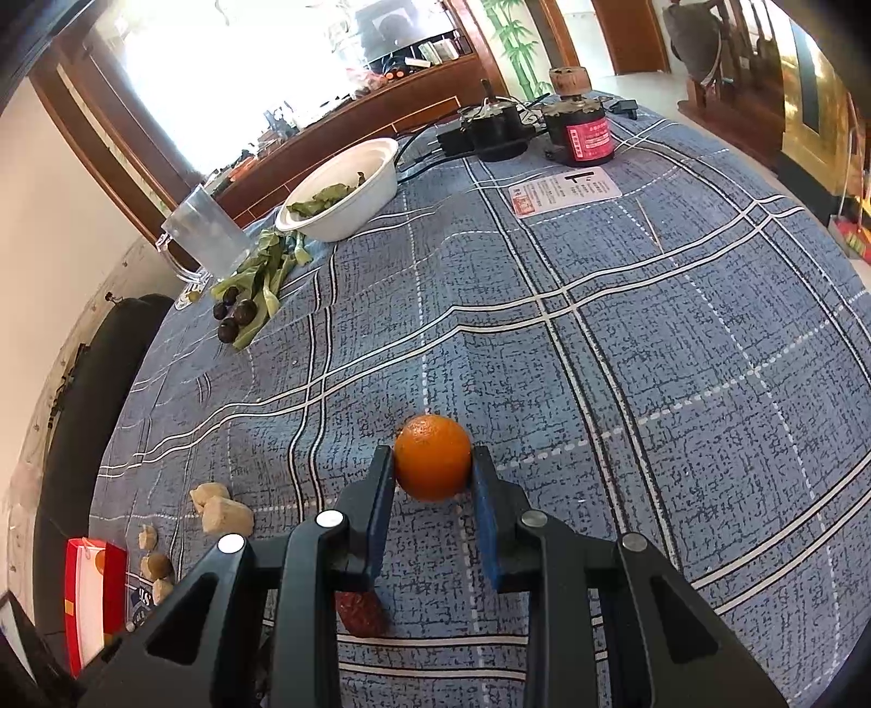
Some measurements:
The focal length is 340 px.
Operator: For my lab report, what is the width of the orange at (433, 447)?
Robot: 1.0 inches.
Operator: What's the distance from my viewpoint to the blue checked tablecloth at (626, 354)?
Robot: 5.1 inches.
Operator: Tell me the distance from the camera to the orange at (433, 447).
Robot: 4.2 inches.
